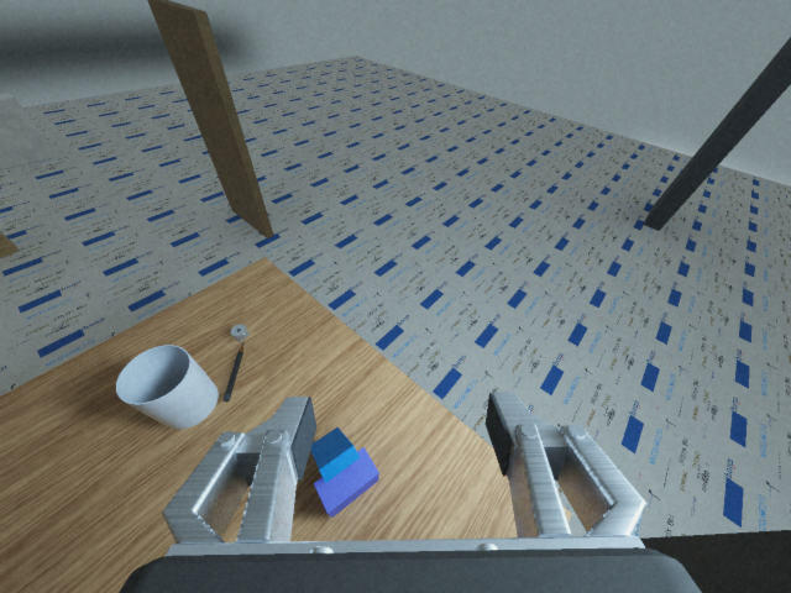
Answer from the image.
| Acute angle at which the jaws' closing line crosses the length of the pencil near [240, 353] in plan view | 86 degrees |
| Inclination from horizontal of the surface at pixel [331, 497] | 0 degrees |
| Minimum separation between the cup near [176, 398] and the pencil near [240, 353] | 10 millimeters |
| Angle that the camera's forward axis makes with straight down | 41 degrees |
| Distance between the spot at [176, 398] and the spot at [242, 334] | 146 millimeters |
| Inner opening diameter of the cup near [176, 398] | 73 millimeters |
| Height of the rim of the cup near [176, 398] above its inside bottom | 90 millimeters |
